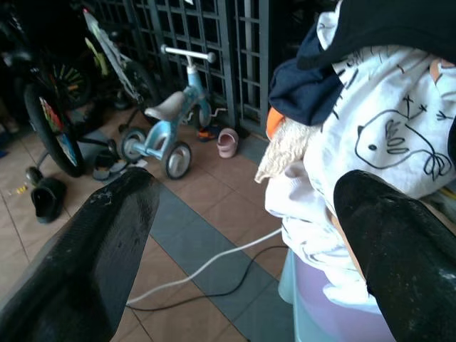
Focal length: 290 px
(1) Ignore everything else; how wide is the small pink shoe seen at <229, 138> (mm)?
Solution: 99 mm
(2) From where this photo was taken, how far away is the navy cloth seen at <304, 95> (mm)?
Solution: 301 mm
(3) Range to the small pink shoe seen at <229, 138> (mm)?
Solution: 1411 mm
